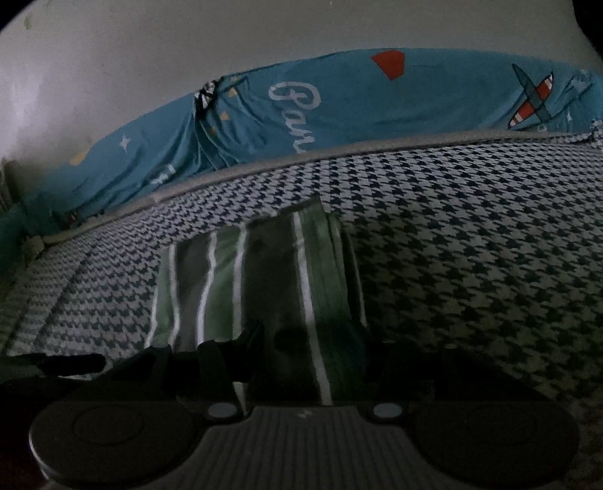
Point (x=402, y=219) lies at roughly 27.2 centimeters from the camera.
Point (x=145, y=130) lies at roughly 44.1 centimeters from the camera.
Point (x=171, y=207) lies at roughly 43.0 centimeters from the camera.
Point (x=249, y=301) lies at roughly 19.0 centimeters from the camera.
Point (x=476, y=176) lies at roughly 29.8 centimeters from the camera.
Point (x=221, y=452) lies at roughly 4.2 centimeters from the camera.
